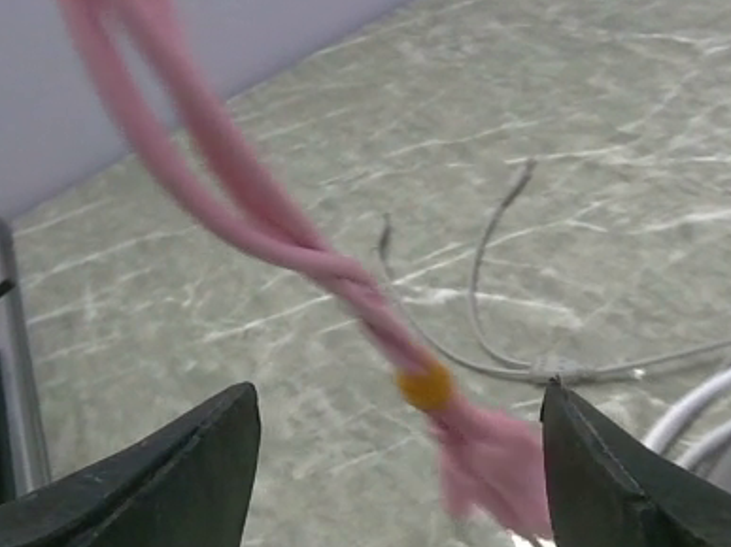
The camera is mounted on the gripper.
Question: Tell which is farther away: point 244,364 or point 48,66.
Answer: point 48,66

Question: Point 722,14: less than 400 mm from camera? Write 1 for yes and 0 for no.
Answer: 0

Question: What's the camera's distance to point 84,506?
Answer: 86 mm

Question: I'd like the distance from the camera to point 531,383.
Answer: 394 mm

